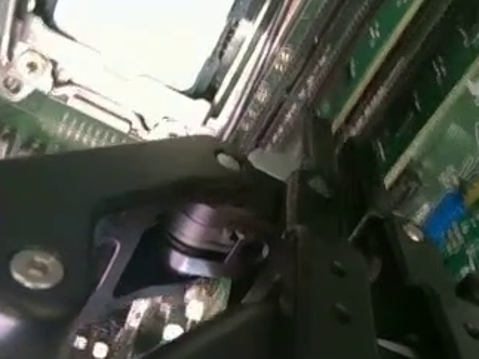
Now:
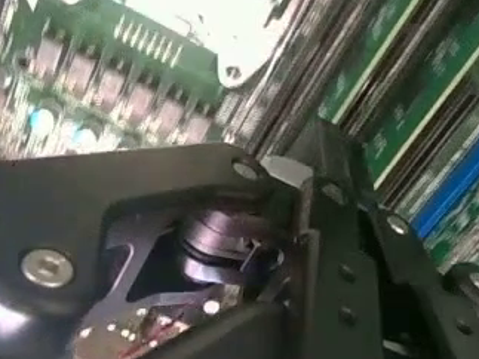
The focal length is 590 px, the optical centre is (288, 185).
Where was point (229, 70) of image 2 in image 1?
hidden
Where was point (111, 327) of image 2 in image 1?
out of view
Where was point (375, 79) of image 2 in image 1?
hidden
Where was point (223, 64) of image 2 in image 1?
hidden
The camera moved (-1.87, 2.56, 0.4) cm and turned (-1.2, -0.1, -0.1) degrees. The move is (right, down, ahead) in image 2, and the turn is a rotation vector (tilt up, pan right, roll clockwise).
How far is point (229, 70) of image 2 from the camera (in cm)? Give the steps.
Same point in image 1: hidden, so can't triangulate
Depth ~ 19.0 cm
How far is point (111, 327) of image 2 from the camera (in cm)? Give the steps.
Same point in image 1: out of view, so can't triangulate
Depth ~ 23.2 cm
